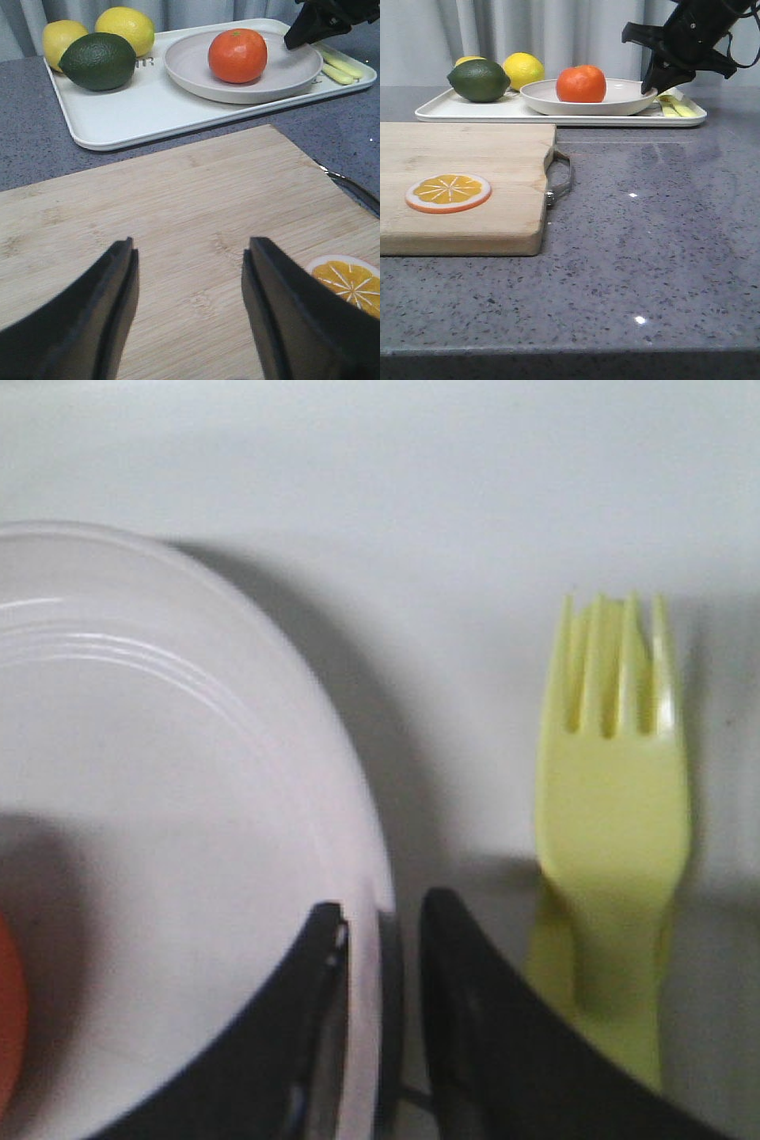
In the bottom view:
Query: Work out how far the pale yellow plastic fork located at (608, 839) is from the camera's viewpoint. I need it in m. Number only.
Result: 0.127
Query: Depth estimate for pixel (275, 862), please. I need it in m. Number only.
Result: 0.148
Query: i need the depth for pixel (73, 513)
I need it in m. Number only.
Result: 0.195
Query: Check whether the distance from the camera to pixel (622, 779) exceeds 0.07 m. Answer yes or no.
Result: Yes
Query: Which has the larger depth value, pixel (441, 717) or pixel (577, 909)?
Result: pixel (441, 717)
